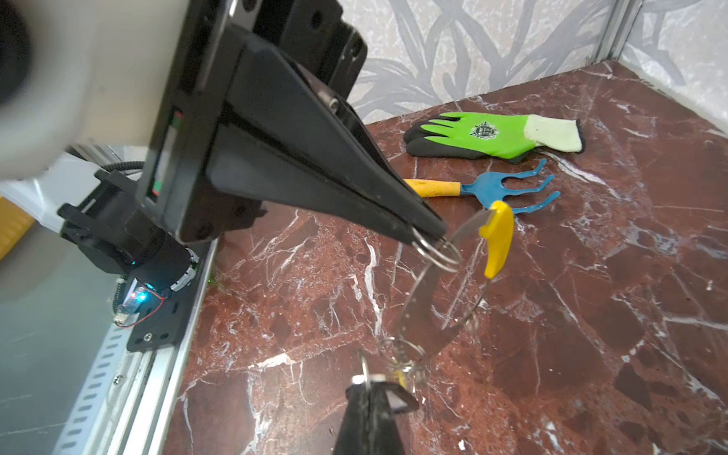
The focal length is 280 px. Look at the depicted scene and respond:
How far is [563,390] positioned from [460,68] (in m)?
0.53

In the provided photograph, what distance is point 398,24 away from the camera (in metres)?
0.50

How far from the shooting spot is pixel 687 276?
0.27m

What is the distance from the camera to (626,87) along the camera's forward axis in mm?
456

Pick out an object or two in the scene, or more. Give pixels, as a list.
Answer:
- black-fob key (399, 402)
- yellow segment (500, 239)

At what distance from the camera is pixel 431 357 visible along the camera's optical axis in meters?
0.27

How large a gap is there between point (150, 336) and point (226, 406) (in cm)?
13.9

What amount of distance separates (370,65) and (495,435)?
55.6 cm

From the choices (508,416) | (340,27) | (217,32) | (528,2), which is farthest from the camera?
(528,2)

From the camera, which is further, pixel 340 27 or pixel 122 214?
pixel 122 214

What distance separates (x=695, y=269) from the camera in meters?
0.28

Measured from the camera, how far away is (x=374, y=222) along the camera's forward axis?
0.09m

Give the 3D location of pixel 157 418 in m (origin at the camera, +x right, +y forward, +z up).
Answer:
(-0.221, 0.297, -0.192)

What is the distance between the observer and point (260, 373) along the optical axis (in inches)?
11.95

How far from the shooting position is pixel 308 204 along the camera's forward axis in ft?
0.31

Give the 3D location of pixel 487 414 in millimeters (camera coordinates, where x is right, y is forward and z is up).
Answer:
(107, 240, -152)

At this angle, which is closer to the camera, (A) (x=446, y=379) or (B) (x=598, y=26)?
(A) (x=446, y=379)

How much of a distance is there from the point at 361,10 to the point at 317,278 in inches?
16.66
